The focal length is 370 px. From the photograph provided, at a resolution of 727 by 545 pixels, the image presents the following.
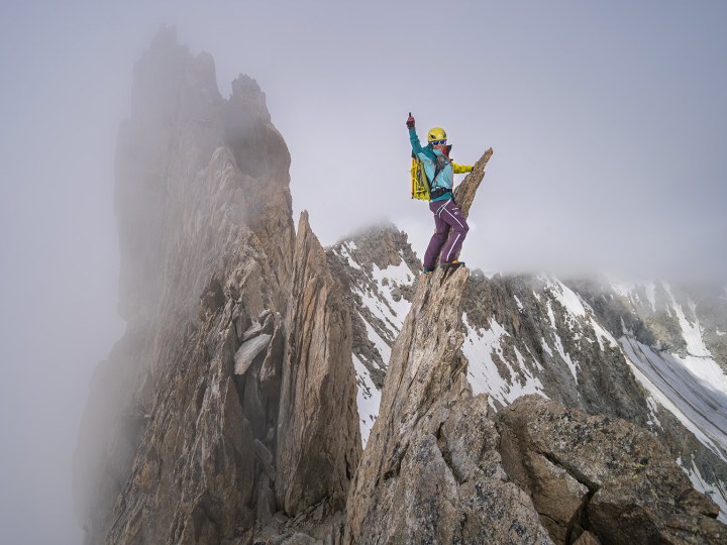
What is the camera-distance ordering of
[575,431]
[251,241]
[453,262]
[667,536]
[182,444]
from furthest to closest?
[251,241] > [182,444] > [453,262] > [575,431] > [667,536]

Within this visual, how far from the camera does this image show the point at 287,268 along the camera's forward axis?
3237 centimetres

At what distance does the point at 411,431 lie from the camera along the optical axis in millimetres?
9680

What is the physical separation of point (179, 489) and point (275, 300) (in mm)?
13278

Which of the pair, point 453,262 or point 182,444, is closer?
point 453,262

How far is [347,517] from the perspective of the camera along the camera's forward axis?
11.6 metres

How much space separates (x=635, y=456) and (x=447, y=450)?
3.47m

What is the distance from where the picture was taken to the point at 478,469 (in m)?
7.59

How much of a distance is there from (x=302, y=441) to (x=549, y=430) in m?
12.6

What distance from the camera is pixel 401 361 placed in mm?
12786

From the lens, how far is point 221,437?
1908 cm

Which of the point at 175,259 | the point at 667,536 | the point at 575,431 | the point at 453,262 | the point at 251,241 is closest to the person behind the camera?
the point at 667,536

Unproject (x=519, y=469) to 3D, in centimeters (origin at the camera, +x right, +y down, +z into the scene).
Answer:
(326, 414, 787)

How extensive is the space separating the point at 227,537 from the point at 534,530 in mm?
17672

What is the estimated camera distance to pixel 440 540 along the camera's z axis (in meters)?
7.03

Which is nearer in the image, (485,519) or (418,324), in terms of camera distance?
(485,519)

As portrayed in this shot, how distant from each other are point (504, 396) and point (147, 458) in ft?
213

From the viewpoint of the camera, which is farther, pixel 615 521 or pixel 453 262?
pixel 453 262

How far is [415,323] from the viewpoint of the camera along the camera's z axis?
1271 centimetres

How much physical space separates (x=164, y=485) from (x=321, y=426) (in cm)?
1323

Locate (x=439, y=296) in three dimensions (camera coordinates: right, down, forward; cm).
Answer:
(231, 72, 1132)

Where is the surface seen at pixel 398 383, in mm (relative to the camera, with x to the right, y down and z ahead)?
(1135, 3654, 12232)

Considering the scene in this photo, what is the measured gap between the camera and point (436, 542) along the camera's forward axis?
7054mm
